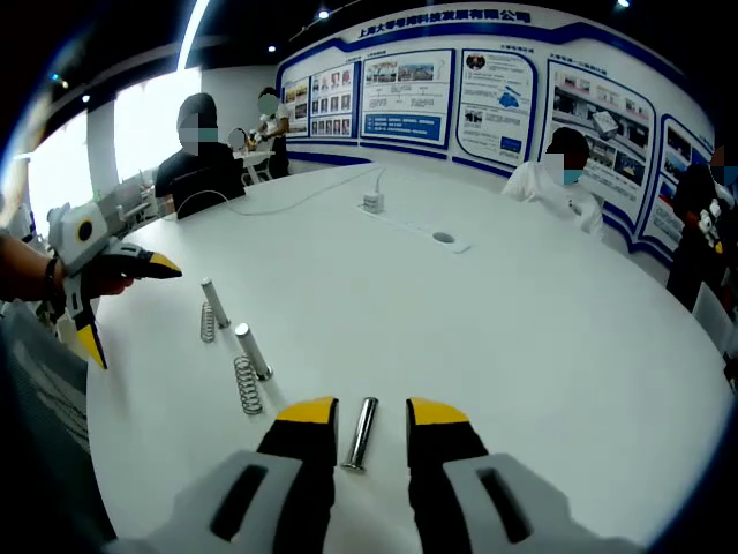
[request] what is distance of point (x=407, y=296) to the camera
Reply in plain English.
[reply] That's 28 centimetres.
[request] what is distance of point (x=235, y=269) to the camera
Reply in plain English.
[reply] That's 31 centimetres.
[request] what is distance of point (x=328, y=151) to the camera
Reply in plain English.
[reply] That's 313 centimetres.
